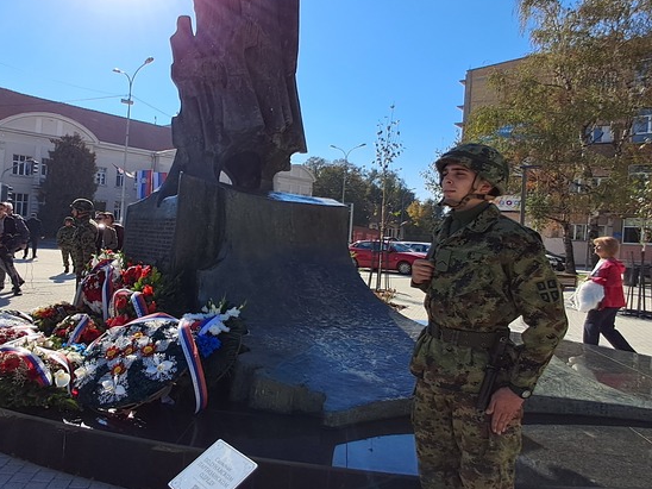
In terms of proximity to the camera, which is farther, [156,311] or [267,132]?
[267,132]

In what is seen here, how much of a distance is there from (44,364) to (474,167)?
3.05 metres

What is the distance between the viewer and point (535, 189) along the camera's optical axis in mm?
20331

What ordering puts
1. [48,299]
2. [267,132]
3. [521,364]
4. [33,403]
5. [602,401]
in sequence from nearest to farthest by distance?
1. [521,364]
2. [33,403]
3. [602,401]
4. [267,132]
5. [48,299]

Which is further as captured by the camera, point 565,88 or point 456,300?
point 565,88

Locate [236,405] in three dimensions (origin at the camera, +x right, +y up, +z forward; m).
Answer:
(-0.64, -1.12, 4.00)

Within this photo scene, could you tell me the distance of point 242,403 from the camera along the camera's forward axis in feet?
13.2

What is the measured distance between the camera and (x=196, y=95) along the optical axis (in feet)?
21.4

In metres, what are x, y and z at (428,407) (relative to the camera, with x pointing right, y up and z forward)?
(0.42, -0.68, 2.47)

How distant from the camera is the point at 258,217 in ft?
17.6

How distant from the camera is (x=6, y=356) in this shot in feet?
12.1

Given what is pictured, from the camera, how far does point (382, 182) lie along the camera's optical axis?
1674 centimetres

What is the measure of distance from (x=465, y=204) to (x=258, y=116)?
13.6 feet

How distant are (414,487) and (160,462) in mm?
1372

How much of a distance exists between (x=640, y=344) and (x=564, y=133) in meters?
9.52

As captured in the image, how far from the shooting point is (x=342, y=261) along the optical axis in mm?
5928

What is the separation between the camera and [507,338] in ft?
7.95

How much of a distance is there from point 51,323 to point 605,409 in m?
4.88

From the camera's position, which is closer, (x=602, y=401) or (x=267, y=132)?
(x=602, y=401)

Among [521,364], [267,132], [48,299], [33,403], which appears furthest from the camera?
[48,299]

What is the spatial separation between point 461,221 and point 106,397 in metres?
2.43

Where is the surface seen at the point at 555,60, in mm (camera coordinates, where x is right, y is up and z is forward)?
(7350, 6012, 19198)

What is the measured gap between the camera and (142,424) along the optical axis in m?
3.54
